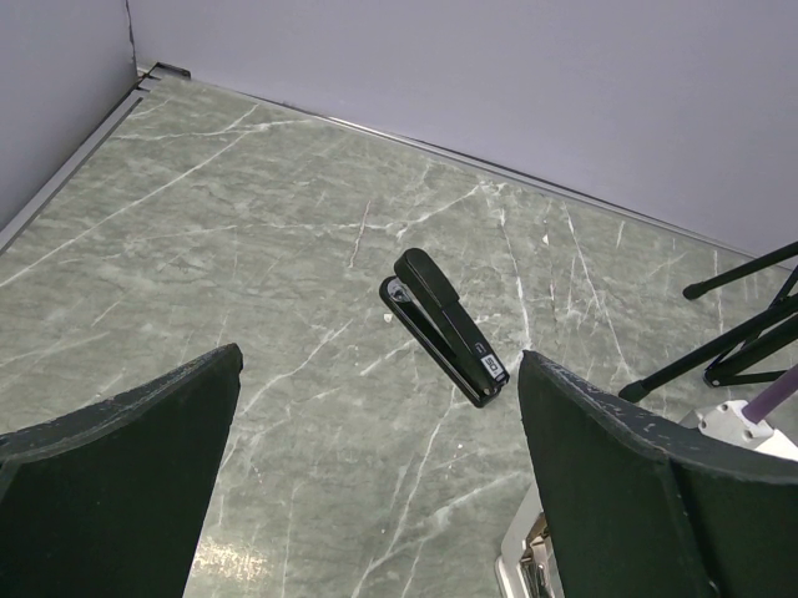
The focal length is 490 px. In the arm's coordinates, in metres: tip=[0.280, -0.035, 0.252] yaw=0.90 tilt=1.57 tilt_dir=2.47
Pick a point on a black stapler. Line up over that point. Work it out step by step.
Black stapler: pixel (449, 327)
Where the gripper would land: (285, 544)
Offset right in the picture ~ 0.110 m
Offset up in the picture ~ 0.173 m
Picture right, in the arm's axes = (cos(yaw), sin(yaw)) = (cos(0.90), sin(0.90)) = (0.622, 0.783)
Picture up, in the arm's axes = (-sin(yaw), cos(yaw)) = (-0.783, 0.622)
Move = offset right * picture right + offset up * picture up = 0.110 * (0.622, 0.783) + 0.173 * (-0.783, 0.622) = (-0.067, 0.194) m
Goal = tip + move = (0.280, -0.035) + (-0.067, 0.194) = (0.213, 0.159) m
Length of the move = sqrt((-0.067)**2 + 0.194**2) = 0.205 m
Lined up to begin with (within 0.02 m)? 0.205 >= 0.02, so no
